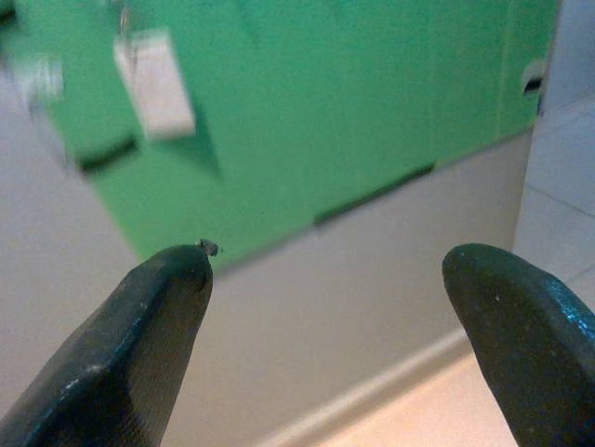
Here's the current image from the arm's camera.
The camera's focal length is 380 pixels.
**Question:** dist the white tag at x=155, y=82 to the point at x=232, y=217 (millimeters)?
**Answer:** about 163 millimeters

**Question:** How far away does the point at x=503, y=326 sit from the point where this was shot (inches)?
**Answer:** about 3 inches

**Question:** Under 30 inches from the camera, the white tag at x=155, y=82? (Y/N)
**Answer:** Y

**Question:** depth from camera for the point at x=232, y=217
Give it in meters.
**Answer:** about 0.43 meters

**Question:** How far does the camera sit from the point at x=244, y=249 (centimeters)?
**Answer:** about 46 centimeters

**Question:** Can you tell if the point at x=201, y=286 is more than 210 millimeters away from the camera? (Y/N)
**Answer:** N

